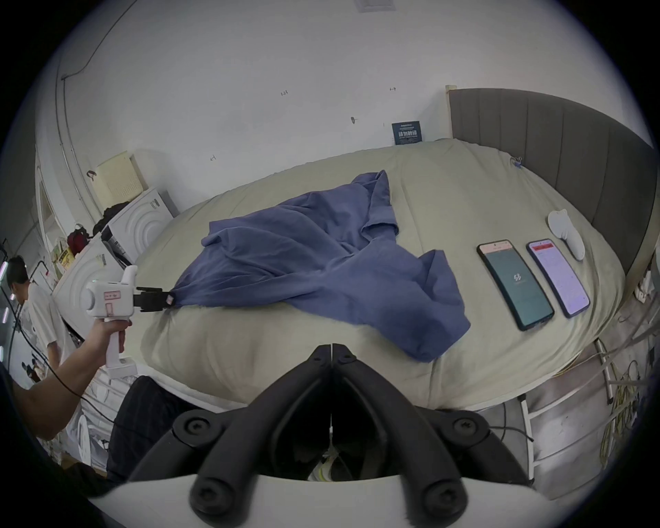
### Which is further off, the spot at pixel (x=307, y=151) or the shirt at (x=322, y=258)?
It's the spot at pixel (x=307, y=151).

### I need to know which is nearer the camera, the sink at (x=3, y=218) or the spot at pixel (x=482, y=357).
I don't see a sink.

